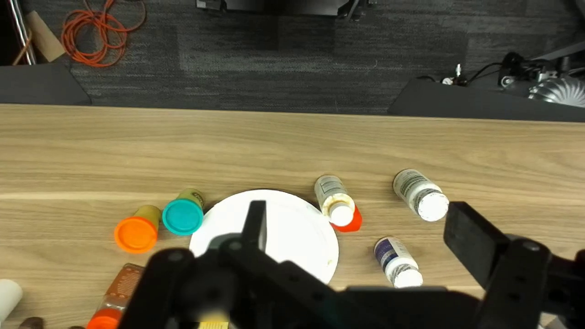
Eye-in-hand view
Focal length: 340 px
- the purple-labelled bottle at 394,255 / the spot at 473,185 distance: 0.163 metres
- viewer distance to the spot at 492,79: 1.518 metres
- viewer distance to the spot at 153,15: 1.374 metres
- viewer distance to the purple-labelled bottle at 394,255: 0.477 metres
